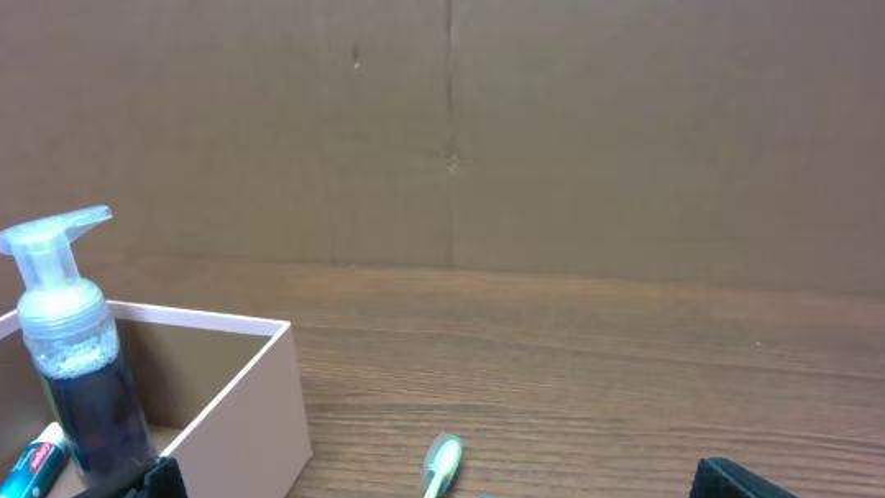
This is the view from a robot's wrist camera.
**A person stands in front of the camera, facing it. Which of their hands, right or left, is farther from the box @ (212, 360)?**
left

**To carry the bottle @ (66, 319) over to the green toothbrush @ (445, 451), should the arm head toward the right side of the frame?**
yes

**Viewed upside down, would the bottle @ (66, 319) look higher in the photo than the green toothbrush @ (445, 451)?**
no

**If sunlight bounced off a mirror at the green toothbrush @ (445, 451) and landed on the bottle @ (66, 319), which way in the frame would the reflected light travel, left or right?**
left

